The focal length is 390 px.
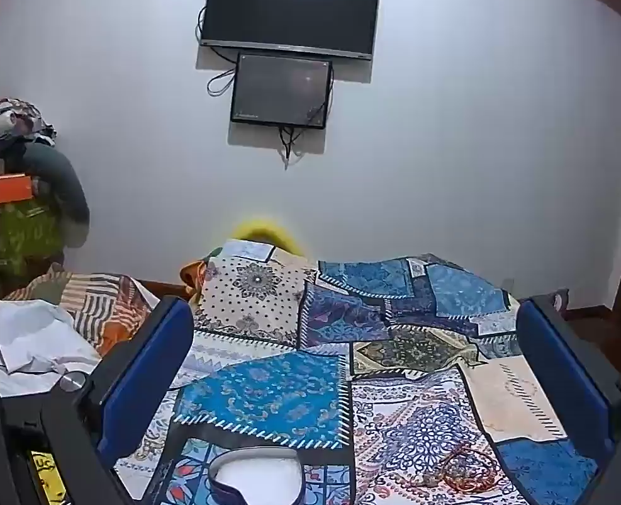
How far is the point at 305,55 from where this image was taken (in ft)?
4.720

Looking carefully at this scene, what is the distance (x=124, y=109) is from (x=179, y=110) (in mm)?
278

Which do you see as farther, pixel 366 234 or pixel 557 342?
pixel 366 234

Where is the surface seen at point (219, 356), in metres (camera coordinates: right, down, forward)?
(-0.176, 0.202, 0.712)

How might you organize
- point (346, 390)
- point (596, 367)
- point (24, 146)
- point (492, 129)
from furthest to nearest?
1. point (492, 129)
2. point (24, 146)
3. point (346, 390)
4. point (596, 367)

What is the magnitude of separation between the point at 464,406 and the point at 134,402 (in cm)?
46.7

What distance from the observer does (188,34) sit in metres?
1.434

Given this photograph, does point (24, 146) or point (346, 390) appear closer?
point (346, 390)

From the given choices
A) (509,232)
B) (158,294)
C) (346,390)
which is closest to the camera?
(346,390)

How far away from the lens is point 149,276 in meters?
1.757

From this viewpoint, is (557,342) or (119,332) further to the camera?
(119,332)

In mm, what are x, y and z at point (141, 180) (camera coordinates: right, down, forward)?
(-775, -299, 1619)

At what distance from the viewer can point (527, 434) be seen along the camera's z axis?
0.385 m

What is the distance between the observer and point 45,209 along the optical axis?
56.15 inches

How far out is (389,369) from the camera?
2.038ft

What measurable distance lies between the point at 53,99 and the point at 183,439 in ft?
5.897

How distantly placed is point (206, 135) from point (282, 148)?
0.340 meters

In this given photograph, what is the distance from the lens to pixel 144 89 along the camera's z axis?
1498mm

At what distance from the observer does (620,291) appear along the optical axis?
1.811m

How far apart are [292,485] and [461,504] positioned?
16.4 centimetres

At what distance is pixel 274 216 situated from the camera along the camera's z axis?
5.556 ft

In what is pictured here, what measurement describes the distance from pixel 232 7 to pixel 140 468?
158.8 cm

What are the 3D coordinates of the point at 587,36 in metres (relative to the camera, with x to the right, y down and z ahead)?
(1.506, -1.134, 1.460)
